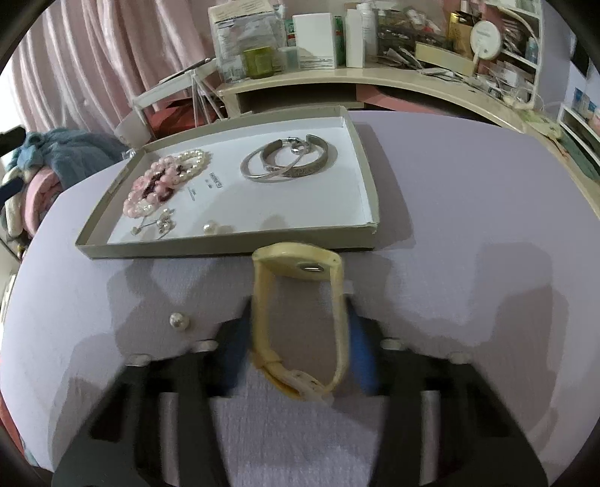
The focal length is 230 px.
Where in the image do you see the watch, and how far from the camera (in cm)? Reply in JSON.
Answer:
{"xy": [300, 318], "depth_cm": 12.7}

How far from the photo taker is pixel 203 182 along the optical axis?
218 mm

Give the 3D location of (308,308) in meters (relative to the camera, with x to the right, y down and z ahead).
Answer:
(0.005, 0.037, 0.130)

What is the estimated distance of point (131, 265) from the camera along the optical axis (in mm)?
168

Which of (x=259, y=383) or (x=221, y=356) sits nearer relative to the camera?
(x=221, y=356)

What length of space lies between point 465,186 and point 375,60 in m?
0.69

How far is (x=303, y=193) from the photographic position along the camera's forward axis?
0.19m

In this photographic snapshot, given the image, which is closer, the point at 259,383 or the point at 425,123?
the point at 259,383

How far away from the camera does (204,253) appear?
15.6 cm

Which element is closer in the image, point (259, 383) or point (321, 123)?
point (259, 383)

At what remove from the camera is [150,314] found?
0.451ft

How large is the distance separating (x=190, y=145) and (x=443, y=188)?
1.008ft

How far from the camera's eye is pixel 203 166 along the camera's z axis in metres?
0.24

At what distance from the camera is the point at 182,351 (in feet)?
0.40

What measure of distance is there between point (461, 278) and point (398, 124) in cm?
21.7

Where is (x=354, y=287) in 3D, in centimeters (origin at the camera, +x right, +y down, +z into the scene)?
(3.3, 2.6, 13.4)

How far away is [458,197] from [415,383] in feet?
0.57

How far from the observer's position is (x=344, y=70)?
50.7 centimetres
